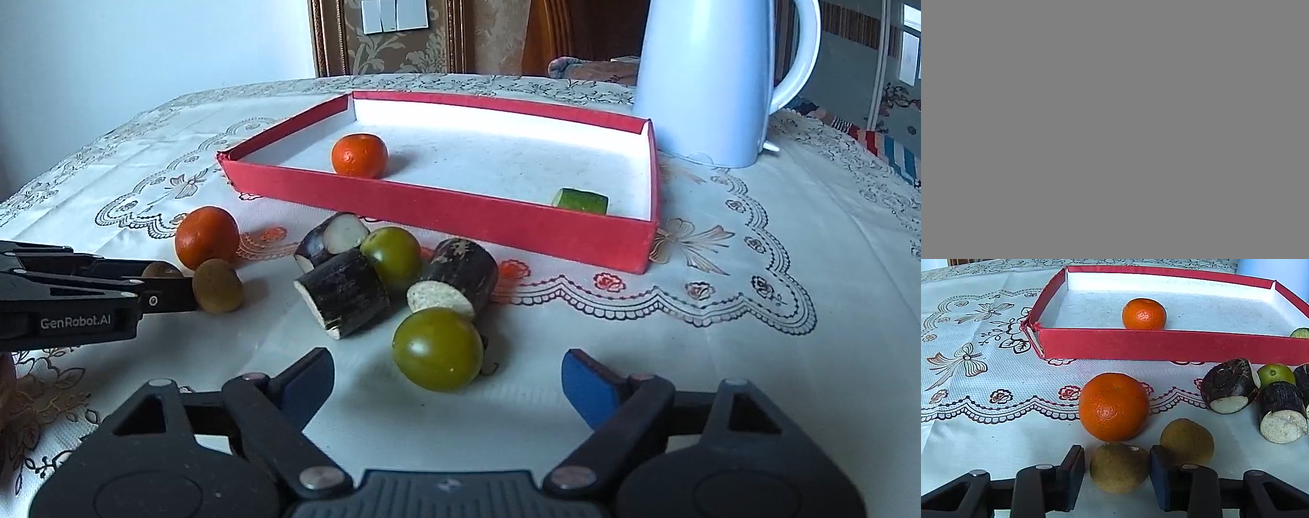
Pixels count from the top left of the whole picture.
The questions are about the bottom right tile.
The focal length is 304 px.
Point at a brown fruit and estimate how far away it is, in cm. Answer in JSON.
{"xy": [1119, 467], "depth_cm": 14.2}
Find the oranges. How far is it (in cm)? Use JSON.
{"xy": [1114, 406], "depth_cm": 17.1}
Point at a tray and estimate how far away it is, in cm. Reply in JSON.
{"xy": [1192, 348], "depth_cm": 25.3}
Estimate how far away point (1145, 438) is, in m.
0.190
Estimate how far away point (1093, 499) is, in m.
0.149
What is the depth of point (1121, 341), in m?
0.247
